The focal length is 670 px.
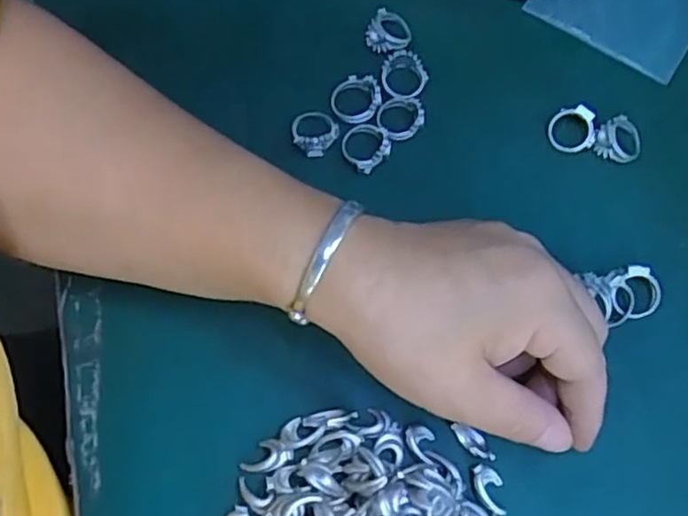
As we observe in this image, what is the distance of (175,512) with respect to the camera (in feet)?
0.862

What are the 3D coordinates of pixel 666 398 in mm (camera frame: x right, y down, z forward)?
(137, 60, 284)

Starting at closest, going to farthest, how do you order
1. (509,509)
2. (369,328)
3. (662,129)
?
1. (369,328)
2. (509,509)
3. (662,129)

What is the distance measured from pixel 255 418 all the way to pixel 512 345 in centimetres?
11.0

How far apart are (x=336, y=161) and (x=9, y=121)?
0.450 feet

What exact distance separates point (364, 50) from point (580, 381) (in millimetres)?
185

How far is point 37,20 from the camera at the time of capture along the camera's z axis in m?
0.264

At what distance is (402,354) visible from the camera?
0.223 m

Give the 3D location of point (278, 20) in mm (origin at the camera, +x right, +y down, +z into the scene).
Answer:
(-35, -128, 359)

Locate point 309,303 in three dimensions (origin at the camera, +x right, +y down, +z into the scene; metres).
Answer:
(-0.012, 0.016, 0.237)

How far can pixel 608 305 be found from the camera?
278 millimetres

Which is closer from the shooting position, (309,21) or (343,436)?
(343,436)

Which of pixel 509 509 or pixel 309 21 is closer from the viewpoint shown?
pixel 509 509

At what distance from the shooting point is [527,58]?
328 mm

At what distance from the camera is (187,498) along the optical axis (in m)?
0.264

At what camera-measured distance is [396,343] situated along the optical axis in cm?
22.3

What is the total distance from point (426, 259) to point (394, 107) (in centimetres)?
11.4

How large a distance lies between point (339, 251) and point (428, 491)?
0.322 ft

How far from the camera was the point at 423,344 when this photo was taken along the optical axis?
0.221m

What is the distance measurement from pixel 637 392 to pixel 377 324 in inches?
5.22

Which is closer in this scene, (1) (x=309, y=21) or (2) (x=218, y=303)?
(2) (x=218, y=303)

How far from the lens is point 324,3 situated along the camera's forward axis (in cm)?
34.3

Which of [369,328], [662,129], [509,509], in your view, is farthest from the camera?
[662,129]
